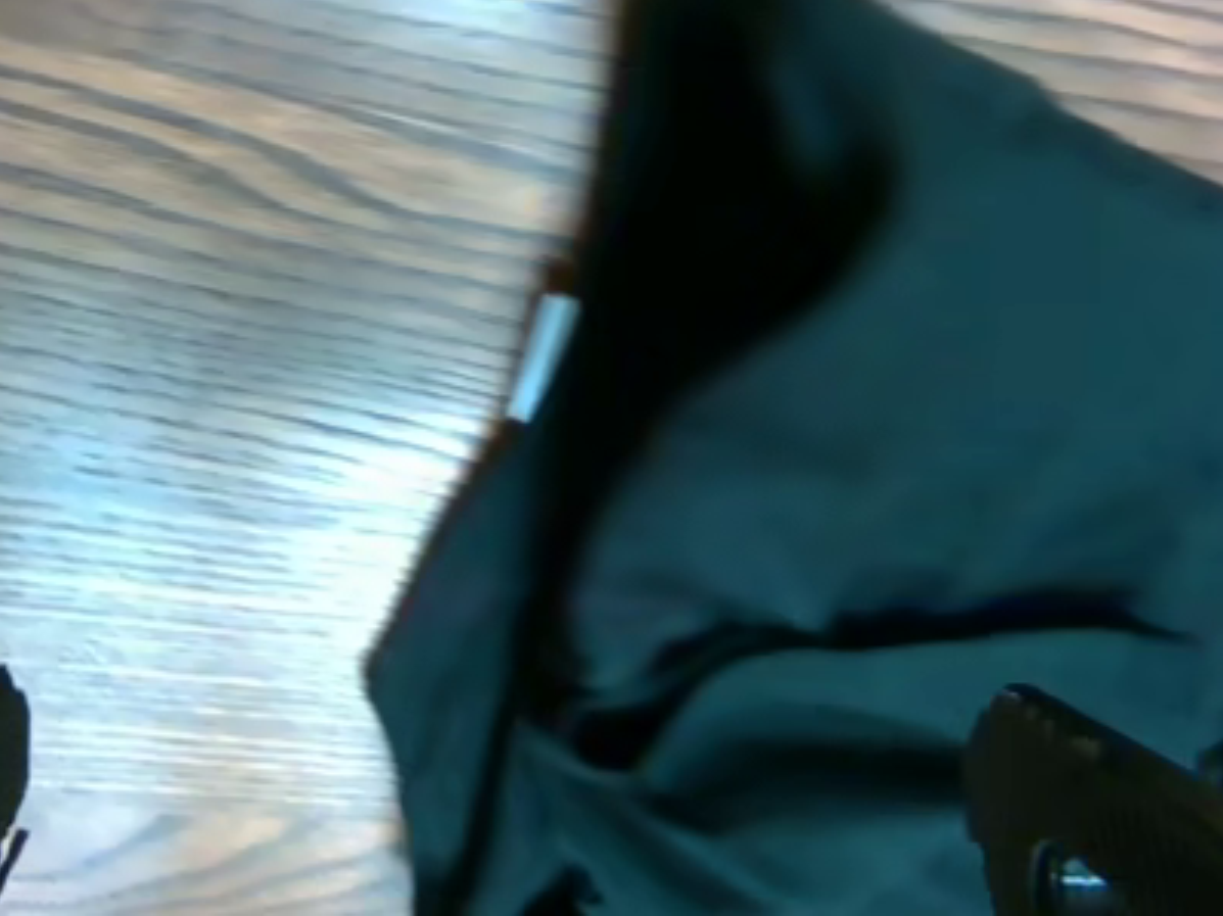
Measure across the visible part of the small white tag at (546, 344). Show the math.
Real size ≈ 2.6 cm
Edge pixels: (523, 421), (562, 291)
Size in the image = sqrt((562 - 523)^2 + (421 - 291)^2) = 136 px
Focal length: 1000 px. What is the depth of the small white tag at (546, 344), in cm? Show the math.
Distance from the camera = focal length * real size / size in the image = 1000 * 2.6 / 136 = 19.1 cm
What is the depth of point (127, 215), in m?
0.157
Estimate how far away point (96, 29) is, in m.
0.143
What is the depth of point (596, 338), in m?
0.182
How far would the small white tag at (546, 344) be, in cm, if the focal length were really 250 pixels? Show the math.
Distance from the camera = focal length * real size / size in the image = 250 * 2.6 / 136 = 4.8 cm
